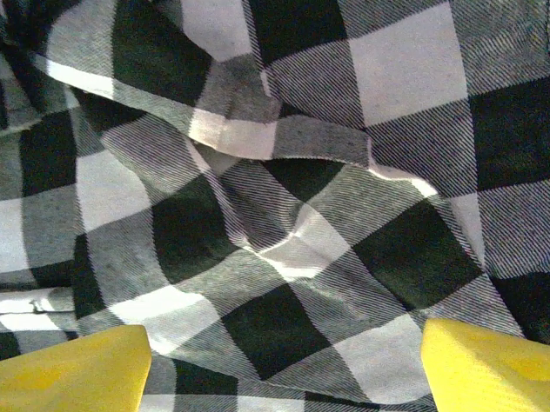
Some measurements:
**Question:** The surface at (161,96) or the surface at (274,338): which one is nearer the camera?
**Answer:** surface at (161,96)

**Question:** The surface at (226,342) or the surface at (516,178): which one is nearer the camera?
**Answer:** surface at (516,178)

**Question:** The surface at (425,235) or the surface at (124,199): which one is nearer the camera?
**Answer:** surface at (425,235)

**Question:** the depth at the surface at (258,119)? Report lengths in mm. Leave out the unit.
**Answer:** 156

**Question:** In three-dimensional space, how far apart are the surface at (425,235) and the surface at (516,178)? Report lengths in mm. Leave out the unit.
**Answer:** 42

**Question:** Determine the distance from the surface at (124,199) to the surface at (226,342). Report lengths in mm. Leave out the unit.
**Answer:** 91

